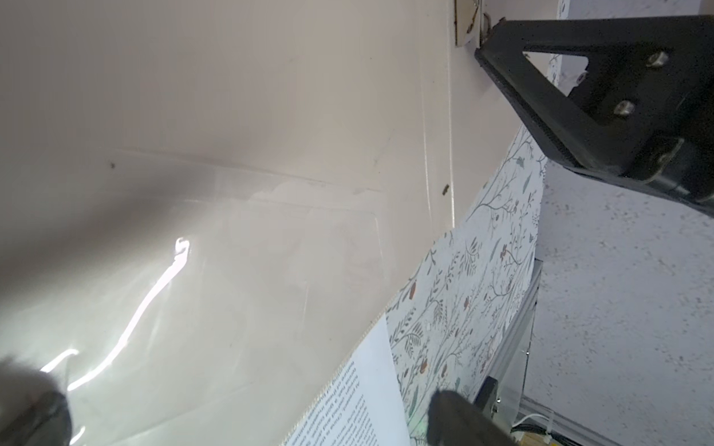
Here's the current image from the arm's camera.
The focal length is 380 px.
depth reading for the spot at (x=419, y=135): 19.9 centimeters
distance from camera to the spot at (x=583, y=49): 20.2 centimeters
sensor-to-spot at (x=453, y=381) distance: 38.0 centimeters
